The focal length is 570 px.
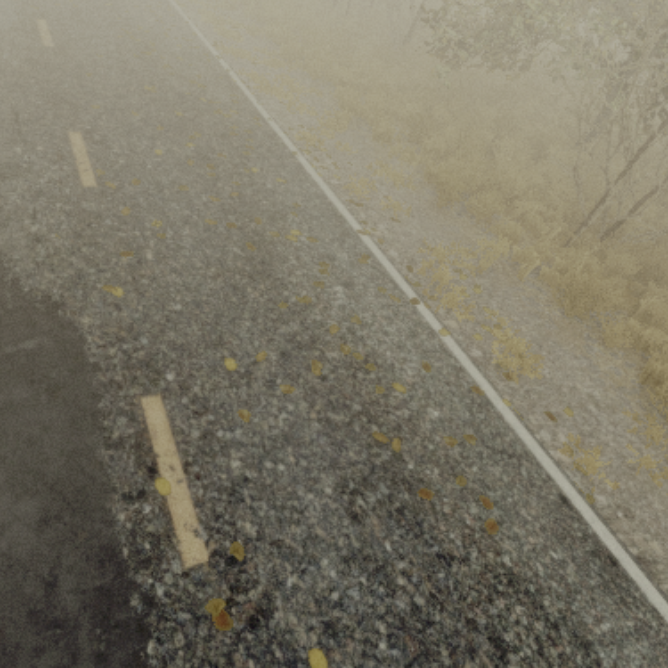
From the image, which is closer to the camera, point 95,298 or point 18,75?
point 95,298

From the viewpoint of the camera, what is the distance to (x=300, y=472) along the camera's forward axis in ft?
15.8

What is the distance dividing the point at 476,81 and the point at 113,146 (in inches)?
493

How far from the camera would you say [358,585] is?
430cm

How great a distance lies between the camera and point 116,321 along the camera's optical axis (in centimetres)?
535

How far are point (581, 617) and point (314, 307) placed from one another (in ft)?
12.1

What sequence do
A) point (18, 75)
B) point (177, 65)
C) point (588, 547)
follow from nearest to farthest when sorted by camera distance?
point (588, 547) < point (18, 75) < point (177, 65)

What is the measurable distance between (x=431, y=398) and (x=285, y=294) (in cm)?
195

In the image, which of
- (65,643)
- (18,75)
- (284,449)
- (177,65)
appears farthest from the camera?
(177,65)

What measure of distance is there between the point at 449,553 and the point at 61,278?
14.4 feet

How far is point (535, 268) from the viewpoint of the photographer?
9325 mm

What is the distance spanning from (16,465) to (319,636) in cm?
246

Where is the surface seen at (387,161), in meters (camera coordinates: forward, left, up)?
(10.81, -0.97, 3.31)

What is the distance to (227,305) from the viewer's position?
238 inches

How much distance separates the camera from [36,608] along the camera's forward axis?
3476 mm

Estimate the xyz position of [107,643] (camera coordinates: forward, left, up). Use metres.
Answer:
(3.48, 1.39, -1.88)

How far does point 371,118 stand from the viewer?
11910 mm

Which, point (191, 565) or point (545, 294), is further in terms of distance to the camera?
point (545, 294)

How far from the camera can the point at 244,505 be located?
4433mm

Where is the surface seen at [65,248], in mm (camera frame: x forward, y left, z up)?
(5883, 2947, 938)

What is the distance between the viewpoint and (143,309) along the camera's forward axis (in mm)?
5591

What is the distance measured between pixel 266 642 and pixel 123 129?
731 cm

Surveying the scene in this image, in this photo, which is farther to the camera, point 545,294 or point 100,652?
point 545,294
